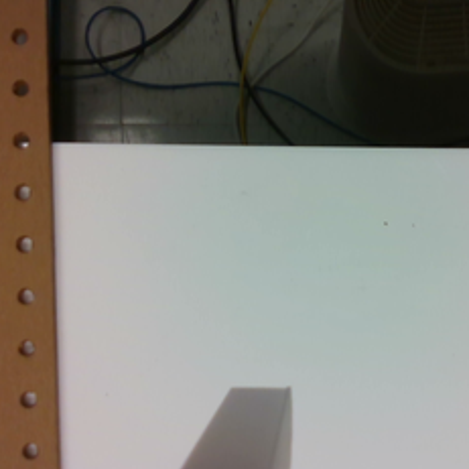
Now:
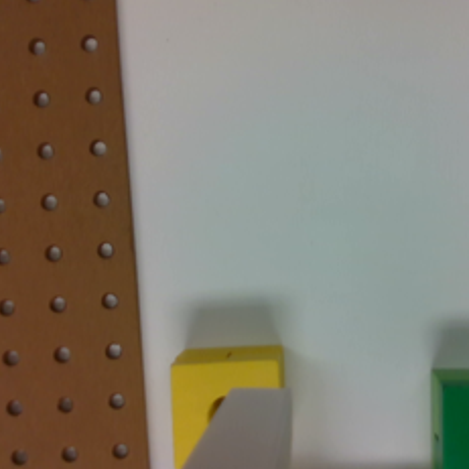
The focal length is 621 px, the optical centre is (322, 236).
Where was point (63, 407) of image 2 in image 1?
out of view
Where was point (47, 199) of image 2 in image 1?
out of view
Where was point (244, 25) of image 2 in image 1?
[184, 383]
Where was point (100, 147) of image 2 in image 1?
out of view
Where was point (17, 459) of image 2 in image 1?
out of view
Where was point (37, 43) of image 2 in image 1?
out of view
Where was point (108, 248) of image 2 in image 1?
out of view
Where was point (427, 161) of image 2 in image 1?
out of view
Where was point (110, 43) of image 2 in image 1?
[50, 401]
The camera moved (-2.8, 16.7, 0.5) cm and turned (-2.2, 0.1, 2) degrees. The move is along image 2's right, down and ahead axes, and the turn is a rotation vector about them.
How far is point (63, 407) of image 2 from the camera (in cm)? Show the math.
In image 1: out of view, so can't triangulate
Depth by eye ≈ 31.1 cm
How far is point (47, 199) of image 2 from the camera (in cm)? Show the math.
In image 1: out of view, so can't triangulate
Depth by eye ≈ 30.9 cm
